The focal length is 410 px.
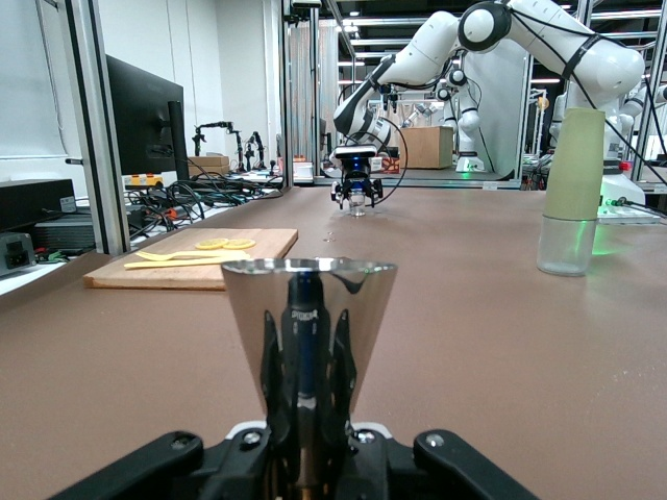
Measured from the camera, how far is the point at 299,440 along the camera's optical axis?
0.099 m

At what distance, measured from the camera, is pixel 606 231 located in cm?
88.4

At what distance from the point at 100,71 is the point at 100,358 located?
0.466 metres

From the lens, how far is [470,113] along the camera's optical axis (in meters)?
2.834

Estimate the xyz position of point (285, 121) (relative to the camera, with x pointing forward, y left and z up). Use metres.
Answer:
(1.730, 0.223, 0.571)

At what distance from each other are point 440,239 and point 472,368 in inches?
19.81

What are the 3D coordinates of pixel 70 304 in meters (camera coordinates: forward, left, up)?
(0.483, 0.322, -0.061)

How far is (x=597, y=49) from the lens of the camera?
2.872 feet

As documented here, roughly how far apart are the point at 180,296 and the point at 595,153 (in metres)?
0.578

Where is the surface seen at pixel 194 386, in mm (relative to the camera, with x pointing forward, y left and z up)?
(318, 113, -105)

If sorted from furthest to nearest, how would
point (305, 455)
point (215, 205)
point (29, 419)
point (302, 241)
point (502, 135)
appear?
point (502, 135) → point (215, 205) → point (302, 241) → point (29, 419) → point (305, 455)

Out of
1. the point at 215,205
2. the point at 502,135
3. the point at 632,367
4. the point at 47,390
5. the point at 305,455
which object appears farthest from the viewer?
the point at 502,135

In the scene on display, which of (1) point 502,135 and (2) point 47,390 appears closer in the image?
(2) point 47,390

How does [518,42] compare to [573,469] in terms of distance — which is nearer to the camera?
[573,469]

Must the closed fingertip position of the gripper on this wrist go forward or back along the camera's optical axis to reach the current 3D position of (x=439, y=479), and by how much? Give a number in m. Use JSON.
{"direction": "back", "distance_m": 0.067}

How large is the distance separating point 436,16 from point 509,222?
1.876ft

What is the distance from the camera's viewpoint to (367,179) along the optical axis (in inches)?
43.26

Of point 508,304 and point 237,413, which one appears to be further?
point 508,304

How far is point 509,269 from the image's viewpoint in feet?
2.029

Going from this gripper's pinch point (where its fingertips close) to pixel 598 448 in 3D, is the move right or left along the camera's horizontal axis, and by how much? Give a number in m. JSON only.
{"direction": "right", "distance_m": 0.175}

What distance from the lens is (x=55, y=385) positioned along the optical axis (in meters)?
0.320

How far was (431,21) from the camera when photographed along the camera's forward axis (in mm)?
1057

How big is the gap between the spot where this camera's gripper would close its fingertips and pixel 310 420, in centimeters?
7.2

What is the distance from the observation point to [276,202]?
137.2cm

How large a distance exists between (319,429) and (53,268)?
71.4cm

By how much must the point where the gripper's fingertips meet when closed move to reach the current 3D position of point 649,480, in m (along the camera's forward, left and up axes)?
(0.064, -0.188, -0.066)

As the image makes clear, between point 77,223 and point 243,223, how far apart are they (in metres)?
0.370
